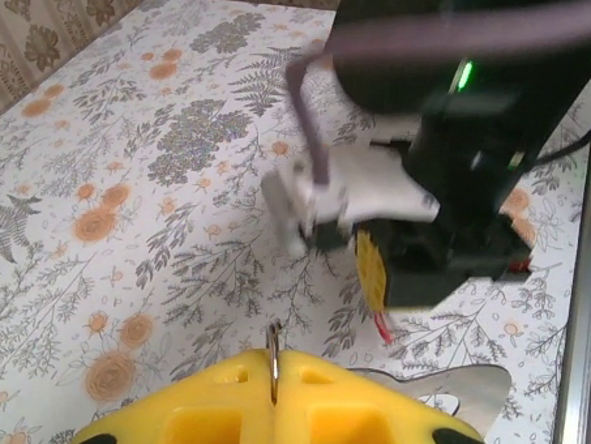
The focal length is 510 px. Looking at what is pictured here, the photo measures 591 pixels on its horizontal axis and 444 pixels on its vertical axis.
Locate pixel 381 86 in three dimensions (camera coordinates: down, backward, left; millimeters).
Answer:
(-50, -185, -31)

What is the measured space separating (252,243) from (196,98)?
0.260m

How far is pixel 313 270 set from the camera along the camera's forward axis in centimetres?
45.3

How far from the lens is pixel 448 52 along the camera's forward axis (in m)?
0.165

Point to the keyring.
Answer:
[273,351]

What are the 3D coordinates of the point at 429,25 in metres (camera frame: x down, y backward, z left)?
(-0.064, -0.164, -0.044)

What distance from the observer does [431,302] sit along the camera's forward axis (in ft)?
1.015

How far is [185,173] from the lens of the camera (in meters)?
0.553

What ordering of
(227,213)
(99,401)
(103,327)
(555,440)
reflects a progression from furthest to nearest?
(227,213) → (103,327) → (99,401) → (555,440)

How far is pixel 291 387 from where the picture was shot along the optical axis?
0.253 ft

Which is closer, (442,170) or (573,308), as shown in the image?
(442,170)

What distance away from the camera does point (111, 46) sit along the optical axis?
0.762 meters

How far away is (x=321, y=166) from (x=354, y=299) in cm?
21.7

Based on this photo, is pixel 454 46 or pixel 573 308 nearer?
pixel 454 46

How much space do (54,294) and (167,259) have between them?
0.109 meters

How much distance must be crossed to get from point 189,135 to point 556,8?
1.546 ft

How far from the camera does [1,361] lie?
421mm

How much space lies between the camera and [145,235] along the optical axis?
19.64 inches
